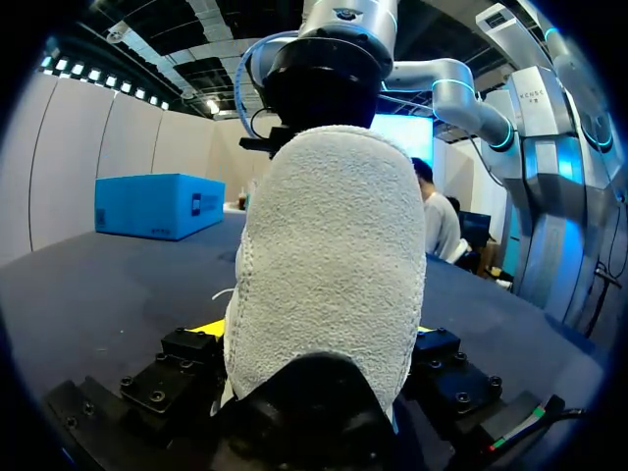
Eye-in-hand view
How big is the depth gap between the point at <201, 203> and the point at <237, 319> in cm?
43.2 cm more distance.
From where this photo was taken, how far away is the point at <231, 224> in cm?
Depth: 65.7 cm.
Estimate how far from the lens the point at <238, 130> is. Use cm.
Depth: 229.4 cm.
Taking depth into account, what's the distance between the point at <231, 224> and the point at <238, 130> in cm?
Looks like 223.1 cm.
